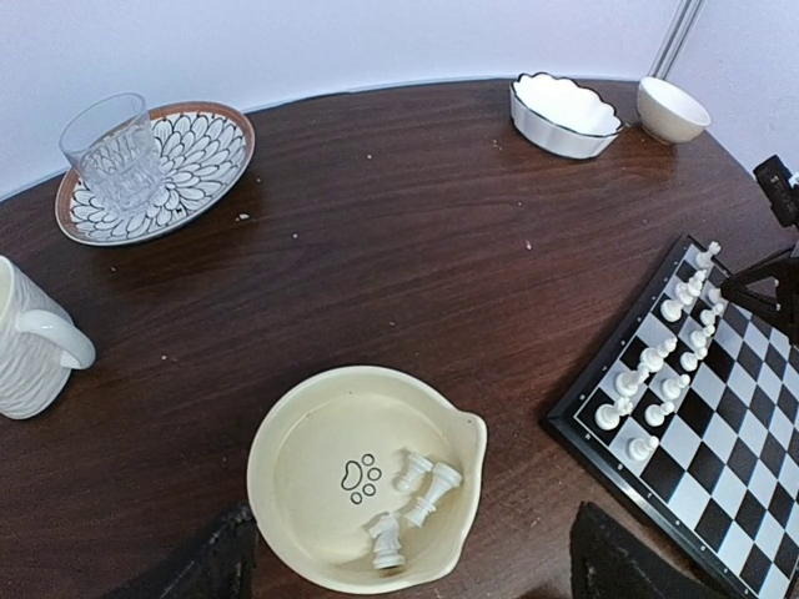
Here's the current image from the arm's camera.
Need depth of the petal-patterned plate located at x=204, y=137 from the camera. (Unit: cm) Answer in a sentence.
The distance between the lens and the petal-patterned plate located at x=204, y=137 is 37.8 centimeters.
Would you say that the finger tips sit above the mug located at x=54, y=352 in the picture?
No.
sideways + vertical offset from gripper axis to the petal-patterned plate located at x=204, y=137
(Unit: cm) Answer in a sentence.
Aiming the tool tip at the petal-patterned plate located at x=204, y=137 without moving forward requires 22.1 centimeters left and 9.6 centimeters up.
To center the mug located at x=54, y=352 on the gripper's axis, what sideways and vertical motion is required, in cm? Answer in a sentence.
The sideways and vertical offset from the gripper's axis to the mug located at x=54, y=352 is 25.8 centimeters left and 3.3 centimeters down.
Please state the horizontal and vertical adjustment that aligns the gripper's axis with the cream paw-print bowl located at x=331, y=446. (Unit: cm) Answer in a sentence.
To center the cream paw-print bowl located at x=331, y=446 on the tool axis, the gripper moves 5.0 centimeters left and 8.7 centimeters down.
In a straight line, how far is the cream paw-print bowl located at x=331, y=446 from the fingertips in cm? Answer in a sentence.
Right now, the cream paw-print bowl located at x=331, y=446 is 15.9 centimeters from the gripper tips.
